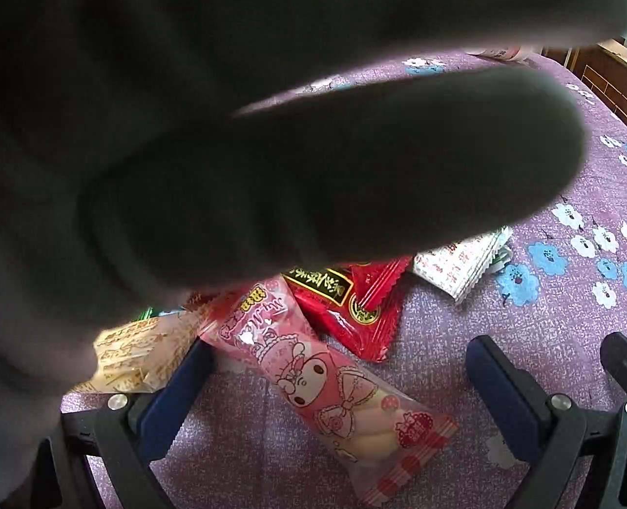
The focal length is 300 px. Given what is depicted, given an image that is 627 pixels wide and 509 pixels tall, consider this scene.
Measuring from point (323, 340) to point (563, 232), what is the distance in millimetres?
157

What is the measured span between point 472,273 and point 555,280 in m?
0.064

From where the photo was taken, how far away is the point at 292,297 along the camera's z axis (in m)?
0.104

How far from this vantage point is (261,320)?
95mm

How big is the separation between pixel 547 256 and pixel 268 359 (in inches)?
5.91

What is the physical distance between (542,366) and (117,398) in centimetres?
16.1

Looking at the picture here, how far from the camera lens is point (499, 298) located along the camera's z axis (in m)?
0.118

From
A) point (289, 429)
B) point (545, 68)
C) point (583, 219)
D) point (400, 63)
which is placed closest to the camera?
point (289, 429)

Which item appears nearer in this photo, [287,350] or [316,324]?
[287,350]

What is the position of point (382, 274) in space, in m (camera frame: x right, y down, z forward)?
(0.025, 0.007, 0.108)

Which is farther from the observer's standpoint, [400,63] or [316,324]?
[400,63]

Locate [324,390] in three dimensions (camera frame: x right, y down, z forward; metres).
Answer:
(0.003, 0.041, 0.084)

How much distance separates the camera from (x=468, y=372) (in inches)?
3.93

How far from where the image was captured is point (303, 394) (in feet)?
0.276

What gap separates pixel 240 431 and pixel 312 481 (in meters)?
0.032

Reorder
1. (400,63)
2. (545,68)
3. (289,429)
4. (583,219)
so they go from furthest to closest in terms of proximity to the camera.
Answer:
(545,68) > (400,63) > (583,219) > (289,429)

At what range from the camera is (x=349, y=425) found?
79mm

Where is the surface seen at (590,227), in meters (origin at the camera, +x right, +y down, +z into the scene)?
(0.183, -0.017, 0.136)

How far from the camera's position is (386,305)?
0.114 m

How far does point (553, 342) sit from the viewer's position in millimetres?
101

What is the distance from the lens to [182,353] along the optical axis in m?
0.095

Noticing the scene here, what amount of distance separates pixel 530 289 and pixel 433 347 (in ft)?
0.200

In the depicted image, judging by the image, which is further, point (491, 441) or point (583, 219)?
point (583, 219)
